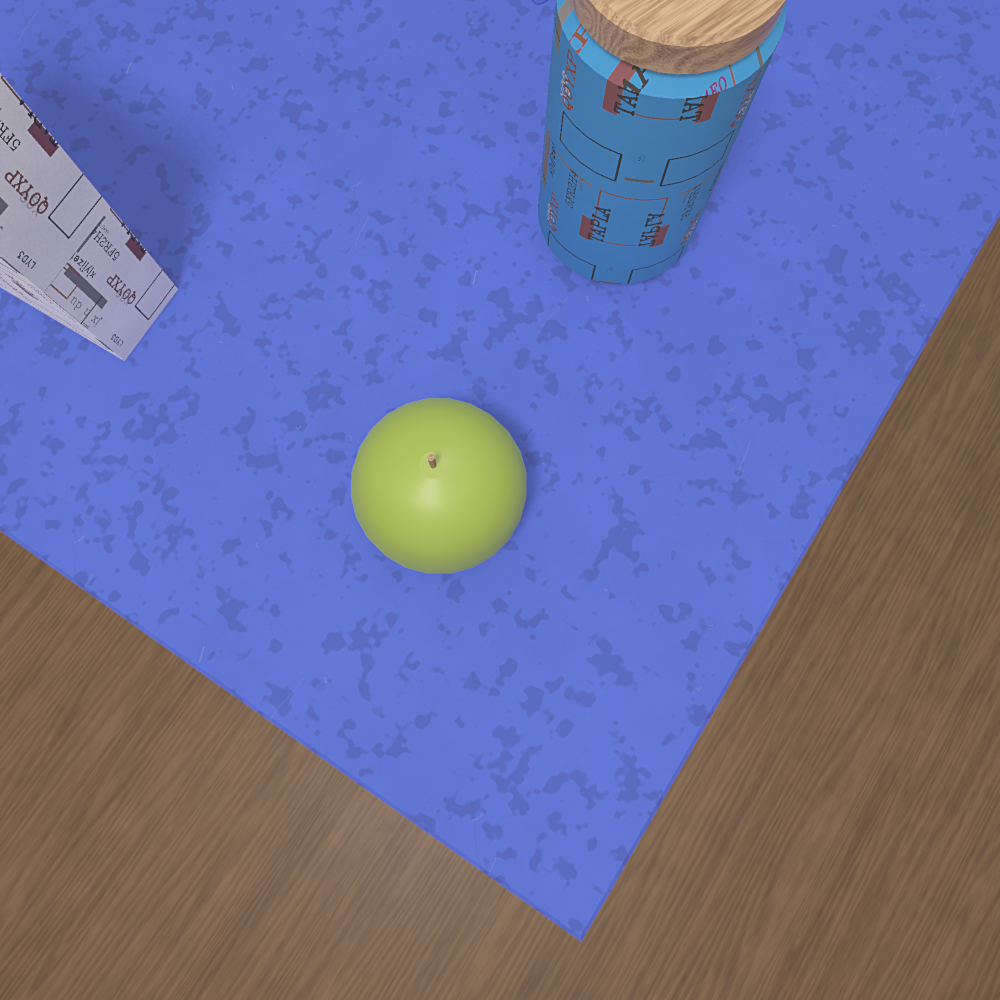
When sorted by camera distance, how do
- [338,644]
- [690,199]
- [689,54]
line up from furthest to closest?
[338,644]
[690,199]
[689,54]

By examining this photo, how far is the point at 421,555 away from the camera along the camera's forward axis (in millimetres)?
300

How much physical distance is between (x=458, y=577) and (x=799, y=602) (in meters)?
1.019

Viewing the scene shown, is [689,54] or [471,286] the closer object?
[689,54]

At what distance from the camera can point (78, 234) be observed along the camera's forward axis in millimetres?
303

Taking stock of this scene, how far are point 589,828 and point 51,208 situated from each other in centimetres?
31.2

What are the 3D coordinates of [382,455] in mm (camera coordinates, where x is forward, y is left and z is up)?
(297, 44, 17)

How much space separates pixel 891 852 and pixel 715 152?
1.184m

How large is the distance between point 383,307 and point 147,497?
0.137 m

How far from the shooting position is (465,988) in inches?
43.99

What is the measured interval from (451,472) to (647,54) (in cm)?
14.8

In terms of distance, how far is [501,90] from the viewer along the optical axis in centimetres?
40.1

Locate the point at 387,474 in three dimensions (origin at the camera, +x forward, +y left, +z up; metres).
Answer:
(0.293, 0.041, 0.009)

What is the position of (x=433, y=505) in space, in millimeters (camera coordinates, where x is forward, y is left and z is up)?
(290, 24, -2)

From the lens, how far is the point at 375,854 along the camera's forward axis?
1.155 meters

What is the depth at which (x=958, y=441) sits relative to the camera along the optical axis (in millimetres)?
1294

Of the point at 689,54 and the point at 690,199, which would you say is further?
the point at 690,199

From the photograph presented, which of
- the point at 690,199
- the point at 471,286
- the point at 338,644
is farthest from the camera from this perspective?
the point at 471,286

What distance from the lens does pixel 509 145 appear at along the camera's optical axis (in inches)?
15.52

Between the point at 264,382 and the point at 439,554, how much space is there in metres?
0.132

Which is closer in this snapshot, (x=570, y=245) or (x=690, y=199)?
(x=690, y=199)

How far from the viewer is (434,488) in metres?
0.290

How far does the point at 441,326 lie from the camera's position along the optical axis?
37.3cm
